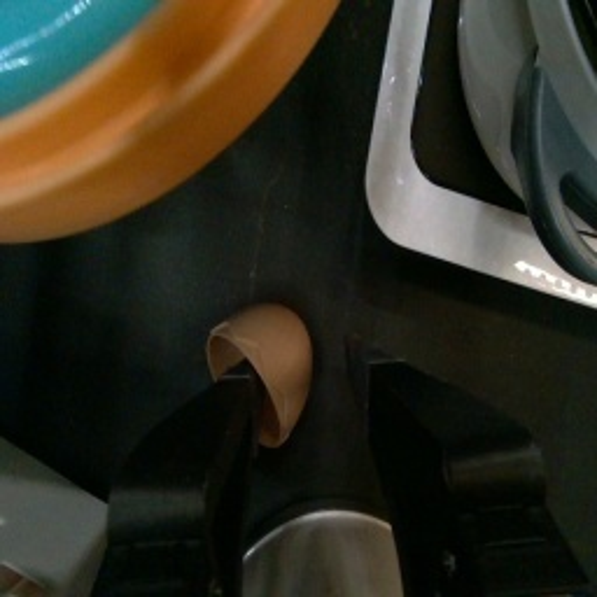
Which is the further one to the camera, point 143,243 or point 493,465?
point 143,243

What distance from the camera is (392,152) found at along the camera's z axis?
136 mm

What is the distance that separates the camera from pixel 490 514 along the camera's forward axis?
0.07 metres

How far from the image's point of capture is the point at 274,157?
0.15m

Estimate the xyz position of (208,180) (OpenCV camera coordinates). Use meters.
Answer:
(-0.037, -0.036, 0.147)

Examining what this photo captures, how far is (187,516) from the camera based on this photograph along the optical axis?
69 millimetres

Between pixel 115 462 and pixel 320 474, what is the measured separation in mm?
85

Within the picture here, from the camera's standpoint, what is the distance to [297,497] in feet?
0.50

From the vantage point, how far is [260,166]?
14.7 centimetres

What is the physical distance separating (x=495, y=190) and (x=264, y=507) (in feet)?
0.44

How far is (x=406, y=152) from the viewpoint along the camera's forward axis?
0.448 feet

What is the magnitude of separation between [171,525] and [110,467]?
10.0 cm

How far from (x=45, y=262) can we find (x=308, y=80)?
11.9 centimetres

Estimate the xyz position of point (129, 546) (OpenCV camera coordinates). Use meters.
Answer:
(-0.032, 0.035, 0.069)

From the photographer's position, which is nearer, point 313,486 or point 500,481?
point 500,481

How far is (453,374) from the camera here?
15.3 cm

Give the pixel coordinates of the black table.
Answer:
(141, 304)

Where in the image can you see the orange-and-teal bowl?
[141,94]
